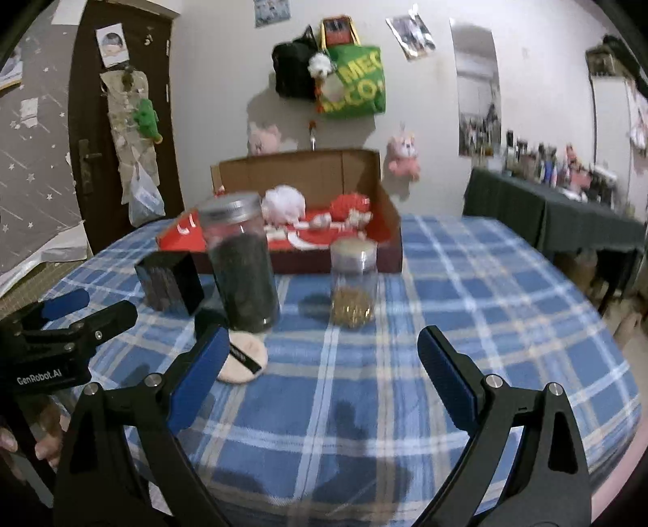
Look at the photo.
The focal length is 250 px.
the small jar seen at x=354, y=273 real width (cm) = 4
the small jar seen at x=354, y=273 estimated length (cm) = 9
